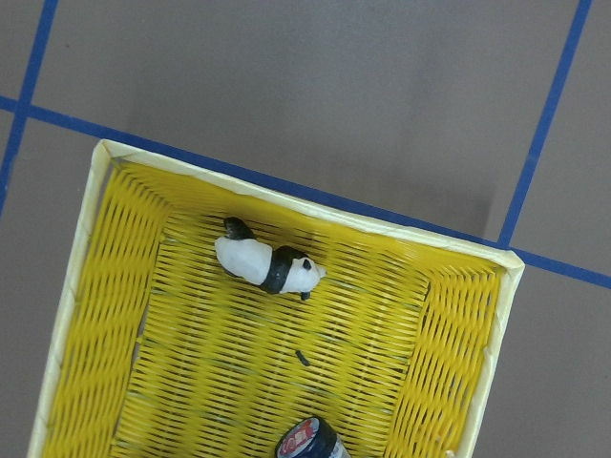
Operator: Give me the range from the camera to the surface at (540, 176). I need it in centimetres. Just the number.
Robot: 35.9
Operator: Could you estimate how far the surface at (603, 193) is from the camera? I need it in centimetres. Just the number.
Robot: 36.0
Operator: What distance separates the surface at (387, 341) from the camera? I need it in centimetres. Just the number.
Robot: 35.9
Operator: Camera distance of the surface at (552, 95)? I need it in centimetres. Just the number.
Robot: 35.5
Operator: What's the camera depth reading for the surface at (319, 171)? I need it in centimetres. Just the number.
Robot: 35.5
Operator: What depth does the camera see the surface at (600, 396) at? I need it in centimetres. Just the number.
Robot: 37.7
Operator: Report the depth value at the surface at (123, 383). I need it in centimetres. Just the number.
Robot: 35.2
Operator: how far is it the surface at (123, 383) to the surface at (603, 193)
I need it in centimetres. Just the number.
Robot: 41.9
